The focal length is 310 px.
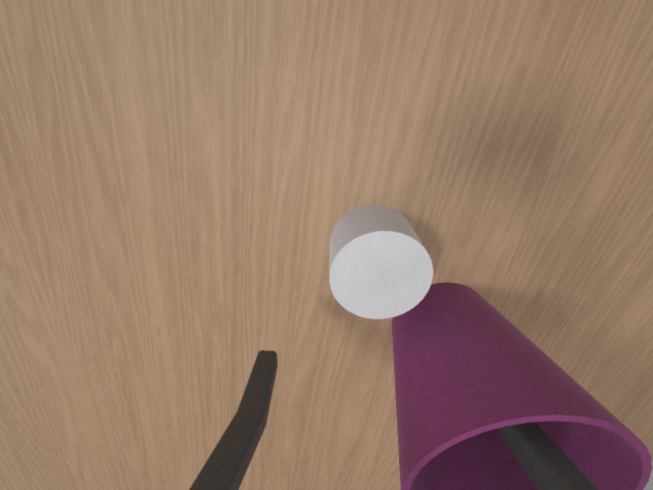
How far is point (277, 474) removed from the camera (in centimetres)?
29.0

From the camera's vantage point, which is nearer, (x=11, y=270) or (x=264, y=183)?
(x=264, y=183)

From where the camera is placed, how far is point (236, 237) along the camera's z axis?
18.2cm

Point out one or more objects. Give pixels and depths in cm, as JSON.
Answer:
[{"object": "cup", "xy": [488, 389], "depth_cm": 11.3}, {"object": "cylinder", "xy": [378, 263], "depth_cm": 14.7}]

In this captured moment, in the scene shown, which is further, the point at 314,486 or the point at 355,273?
the point at 314,486

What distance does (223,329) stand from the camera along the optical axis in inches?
8.40

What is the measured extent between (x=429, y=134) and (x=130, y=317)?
222 millimetres

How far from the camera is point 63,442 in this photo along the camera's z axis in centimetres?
27.3

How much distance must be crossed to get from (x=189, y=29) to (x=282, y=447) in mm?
309

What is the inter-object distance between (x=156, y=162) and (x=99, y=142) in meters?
0.029

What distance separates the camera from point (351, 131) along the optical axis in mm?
155

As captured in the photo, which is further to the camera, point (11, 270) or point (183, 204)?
point (11, 270)

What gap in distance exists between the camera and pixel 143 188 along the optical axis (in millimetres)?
170

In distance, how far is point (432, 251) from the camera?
0.185 meters

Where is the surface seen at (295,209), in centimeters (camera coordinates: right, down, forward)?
(-1.8, -2.0, 17.4)

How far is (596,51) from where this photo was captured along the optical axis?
13.9cm

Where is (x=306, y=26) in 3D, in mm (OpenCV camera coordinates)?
(-9, -97, 136)

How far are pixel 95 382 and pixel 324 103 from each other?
0.874 ft
